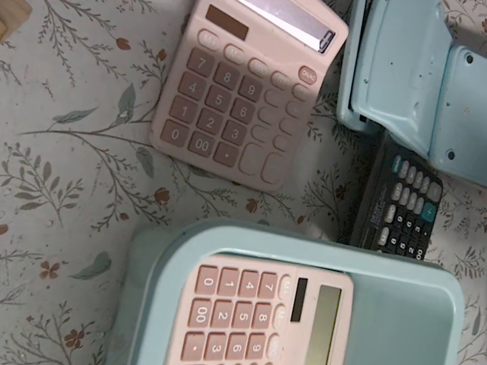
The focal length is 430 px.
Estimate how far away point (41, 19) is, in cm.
27.5
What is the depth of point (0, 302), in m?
0.28
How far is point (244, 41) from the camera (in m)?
0.32
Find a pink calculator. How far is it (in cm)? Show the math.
Position in the image: (264, 36)
Edge pixels: (180, 41), (316, 97)
Size in pixels = √((316 − 180)² + (97 − 41)²) = 147 px
Real size ≈ 11.6 cm
Distance from the camera = focal length × real size ÷ size in pixels = 430 × 11.6 ÷ 147 = 33.9 cm
